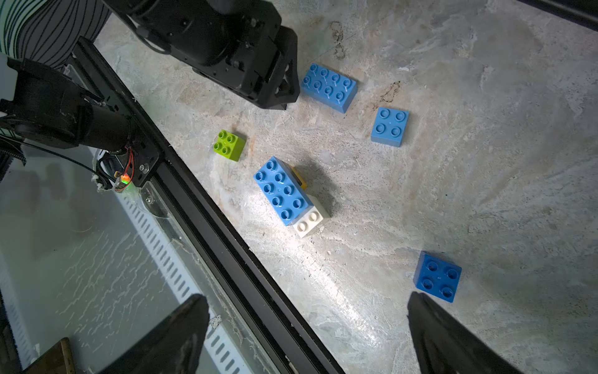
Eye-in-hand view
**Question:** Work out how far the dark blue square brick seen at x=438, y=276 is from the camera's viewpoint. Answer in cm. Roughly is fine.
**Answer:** 20 cm

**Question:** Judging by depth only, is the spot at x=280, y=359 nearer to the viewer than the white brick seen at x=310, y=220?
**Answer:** no

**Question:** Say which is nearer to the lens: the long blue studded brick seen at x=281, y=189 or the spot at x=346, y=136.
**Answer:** the long blue studded brick seen at x=281, y=189

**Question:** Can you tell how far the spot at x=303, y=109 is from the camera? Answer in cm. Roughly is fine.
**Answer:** 27 cm

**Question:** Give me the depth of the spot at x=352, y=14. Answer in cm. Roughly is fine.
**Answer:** 26 cm

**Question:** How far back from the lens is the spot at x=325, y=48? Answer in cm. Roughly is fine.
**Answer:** 27 cm

